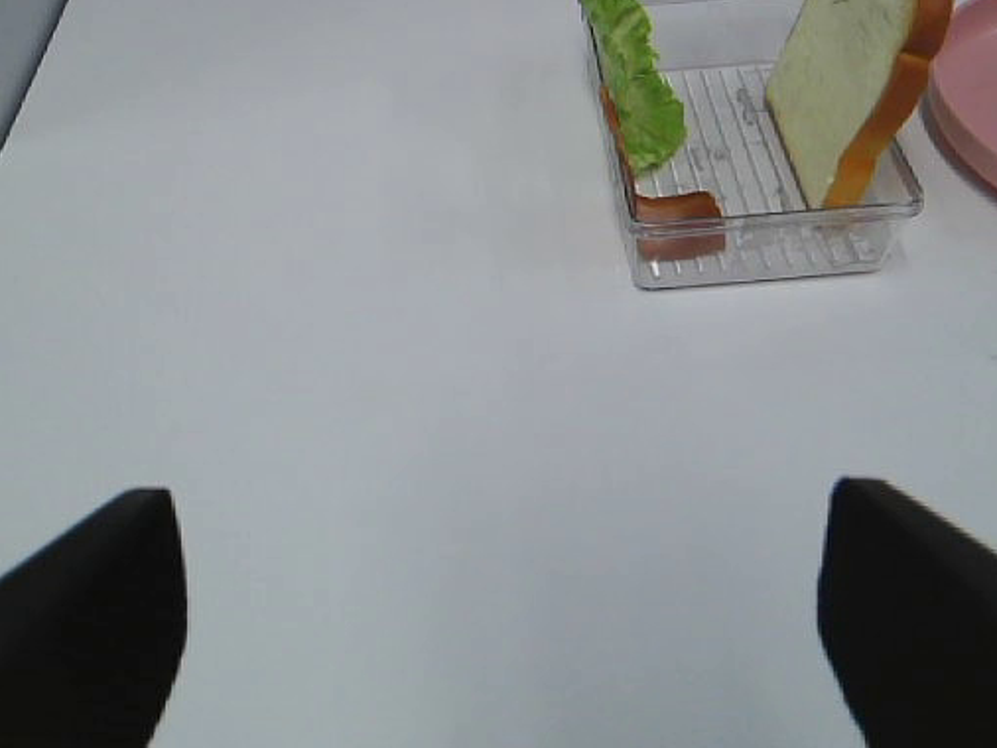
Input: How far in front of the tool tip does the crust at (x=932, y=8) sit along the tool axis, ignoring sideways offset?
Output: About 0.323 metres
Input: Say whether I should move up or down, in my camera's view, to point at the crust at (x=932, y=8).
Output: Up
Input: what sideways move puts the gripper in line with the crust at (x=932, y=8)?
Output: 0.186 metres to the right
